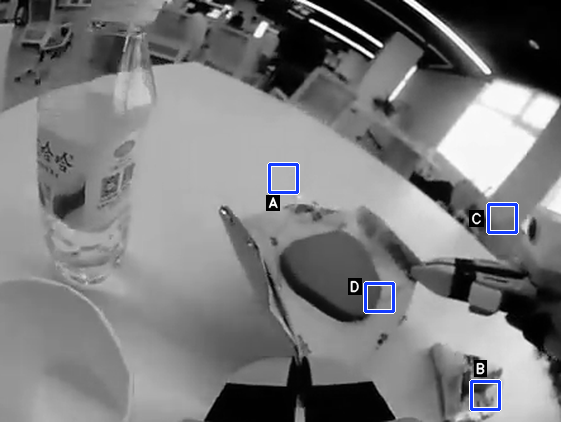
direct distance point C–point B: 290.9 centimetres
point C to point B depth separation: 198.0 centimetres
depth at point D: 19.0 centimetres
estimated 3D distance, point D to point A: 25.0 centimetres
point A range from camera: 40.0 centimetres
